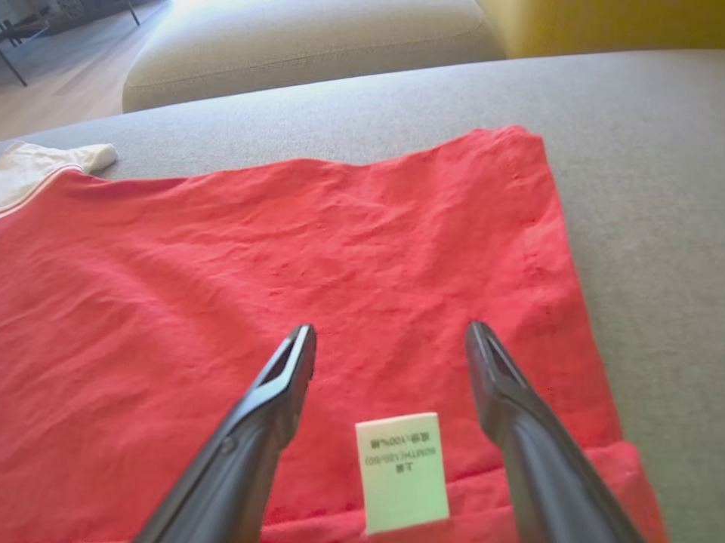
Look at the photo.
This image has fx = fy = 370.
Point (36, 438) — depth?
About 15.3 cm.
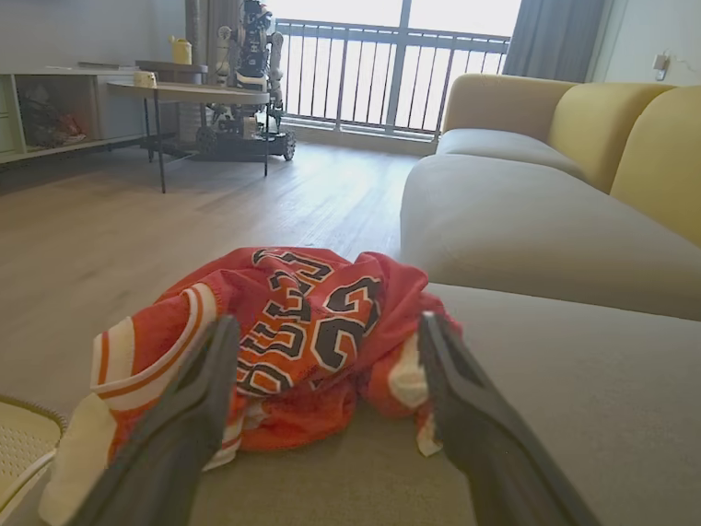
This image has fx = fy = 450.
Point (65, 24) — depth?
About 243.5 cm.
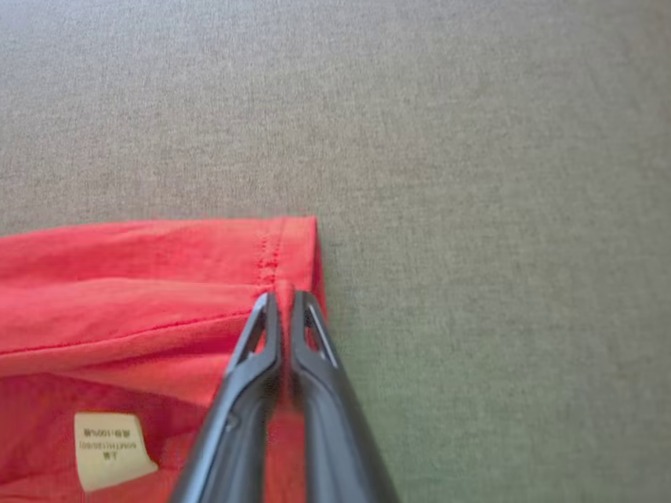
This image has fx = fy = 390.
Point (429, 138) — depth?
About 17.9 cm.
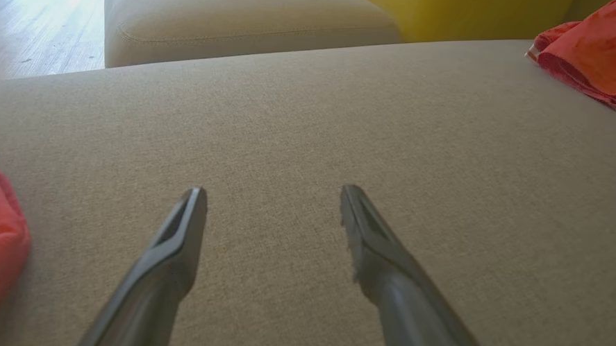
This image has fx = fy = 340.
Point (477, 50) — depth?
About 44.0 cm.
